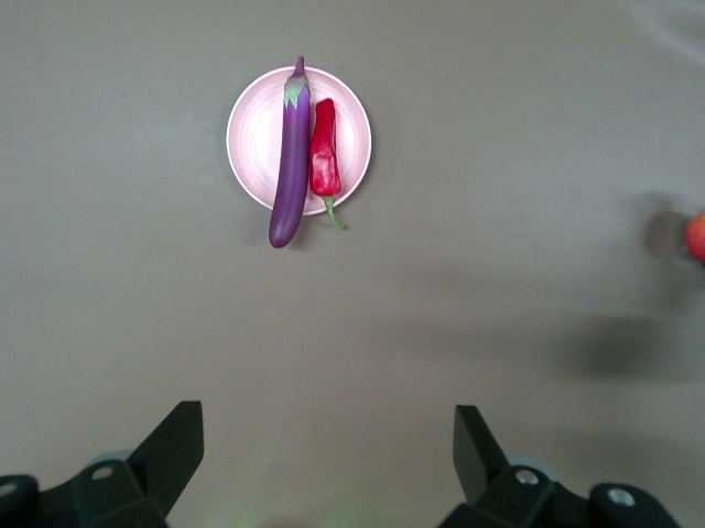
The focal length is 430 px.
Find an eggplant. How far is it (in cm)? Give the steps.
Location: (292, 184)
Edge pixels: (284, 245), (303, 62)
Span in the image = sqrt((303 - 284)**2 + (245 - 62)**2) = 184 px
Actual span ~ 24.5 cm
Depth = focal length * actual span / span in the image = 430 * 24.5 / 184 = 57.3 cm
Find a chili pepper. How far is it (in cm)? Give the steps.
Location: (326, 186)
Edge pixels: (321, 102), (326, 210)
Span in the image = sqrt((326 - 321)**2 + (210 - 102)**2) = 108 px
Actual span ~ 14.6 cm
Depth = focal length * actual span / span in the image = 430 * 14.6 / 108 = 58.1 cm
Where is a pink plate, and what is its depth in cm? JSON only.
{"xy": [253, 136], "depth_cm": 60.1}
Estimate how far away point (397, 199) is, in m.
0.624
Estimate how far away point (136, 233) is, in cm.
62.1
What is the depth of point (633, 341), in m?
0.658
